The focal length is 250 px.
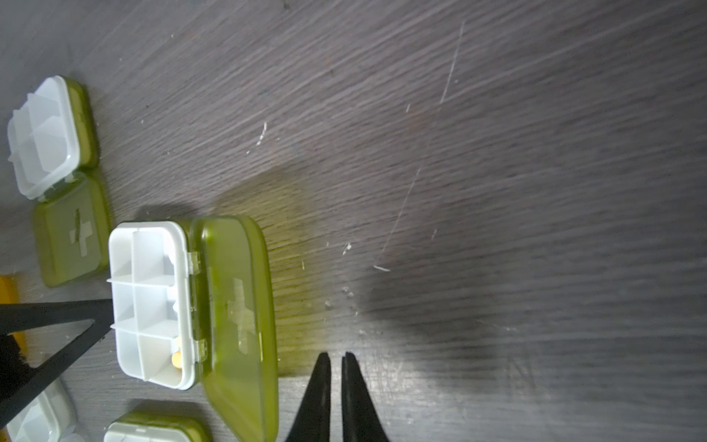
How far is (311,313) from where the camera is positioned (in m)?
0.127

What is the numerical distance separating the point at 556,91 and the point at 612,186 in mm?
34

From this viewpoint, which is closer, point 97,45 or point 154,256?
point 154,256

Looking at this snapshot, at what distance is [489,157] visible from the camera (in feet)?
0.302

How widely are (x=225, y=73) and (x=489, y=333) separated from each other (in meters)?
0.176

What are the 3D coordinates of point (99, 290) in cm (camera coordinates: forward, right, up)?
(20.8, -20.5, -5.3)

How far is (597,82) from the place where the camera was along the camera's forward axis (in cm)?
7.9

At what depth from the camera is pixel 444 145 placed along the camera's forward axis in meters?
0.098

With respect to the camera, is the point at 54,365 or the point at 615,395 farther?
the point at 54,365

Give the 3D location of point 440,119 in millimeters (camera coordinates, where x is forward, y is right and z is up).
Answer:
(98, 39, 38)

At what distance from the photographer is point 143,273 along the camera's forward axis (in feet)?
0.479

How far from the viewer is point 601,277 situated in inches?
3.22

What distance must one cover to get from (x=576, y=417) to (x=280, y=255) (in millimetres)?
133

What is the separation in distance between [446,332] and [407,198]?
5.4cm

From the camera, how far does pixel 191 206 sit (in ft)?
0.511

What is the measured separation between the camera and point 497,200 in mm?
92

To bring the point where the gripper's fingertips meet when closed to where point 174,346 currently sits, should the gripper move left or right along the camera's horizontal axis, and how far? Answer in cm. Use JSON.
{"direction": "left", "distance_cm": 10.0}

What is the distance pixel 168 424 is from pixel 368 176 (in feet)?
0.666

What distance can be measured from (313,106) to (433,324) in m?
0.107

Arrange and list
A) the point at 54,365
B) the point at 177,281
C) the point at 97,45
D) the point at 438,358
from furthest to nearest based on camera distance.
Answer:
1. the point at 97,45
2. the point at 54,365
3. the point at 177,281
4. the point at 438,358

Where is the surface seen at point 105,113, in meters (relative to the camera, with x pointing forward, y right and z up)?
(0.189, -0.181, 0.078)

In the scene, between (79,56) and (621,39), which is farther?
(79,56)

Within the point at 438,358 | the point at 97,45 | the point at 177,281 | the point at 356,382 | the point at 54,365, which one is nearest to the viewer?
the point at 356,382

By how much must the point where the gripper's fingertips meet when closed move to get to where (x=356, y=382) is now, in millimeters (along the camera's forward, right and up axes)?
(-19, 4, 4)

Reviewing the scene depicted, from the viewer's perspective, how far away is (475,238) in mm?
96

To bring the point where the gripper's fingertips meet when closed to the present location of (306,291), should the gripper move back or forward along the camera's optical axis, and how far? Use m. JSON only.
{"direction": "forward", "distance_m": 0.032}

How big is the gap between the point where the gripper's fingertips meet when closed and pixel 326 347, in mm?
32
